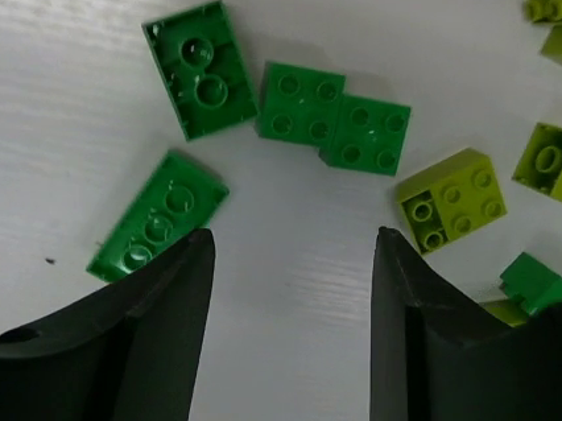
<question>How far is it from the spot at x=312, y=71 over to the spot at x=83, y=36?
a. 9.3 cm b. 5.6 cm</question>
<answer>a. 9.3 cm</answer>
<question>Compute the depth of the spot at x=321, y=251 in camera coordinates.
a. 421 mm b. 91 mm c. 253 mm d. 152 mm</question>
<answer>c. 253 mm</answer>
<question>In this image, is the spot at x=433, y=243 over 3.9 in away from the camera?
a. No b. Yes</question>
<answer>b. Yes</answer>
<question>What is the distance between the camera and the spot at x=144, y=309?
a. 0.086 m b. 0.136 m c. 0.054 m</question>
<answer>a. 0.086 m</answer>
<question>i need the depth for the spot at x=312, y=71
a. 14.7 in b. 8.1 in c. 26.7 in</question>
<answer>b. 8.1 in</answer>
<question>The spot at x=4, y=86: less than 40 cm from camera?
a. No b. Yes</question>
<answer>b. Yes</answer>
